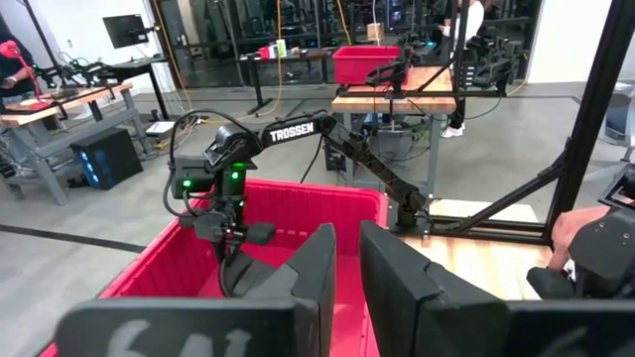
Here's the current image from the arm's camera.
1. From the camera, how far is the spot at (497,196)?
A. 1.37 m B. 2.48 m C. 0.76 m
B. 2.48 m
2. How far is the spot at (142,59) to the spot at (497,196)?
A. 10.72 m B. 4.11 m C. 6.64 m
B. 4.11 m
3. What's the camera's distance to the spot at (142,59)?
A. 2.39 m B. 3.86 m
B. 3.86 m
